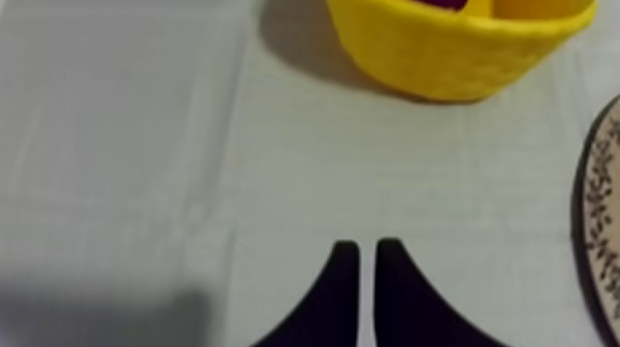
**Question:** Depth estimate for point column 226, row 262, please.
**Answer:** 33.8 cm

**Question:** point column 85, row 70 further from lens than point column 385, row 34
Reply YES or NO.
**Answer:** YES

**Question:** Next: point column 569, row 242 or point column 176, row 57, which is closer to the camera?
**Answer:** point column 569, row 242

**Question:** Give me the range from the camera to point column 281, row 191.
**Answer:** 36.0 cm

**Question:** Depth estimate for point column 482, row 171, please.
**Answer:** 36.9 cm

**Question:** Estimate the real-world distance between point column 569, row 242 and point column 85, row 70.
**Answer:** 40.5 cm

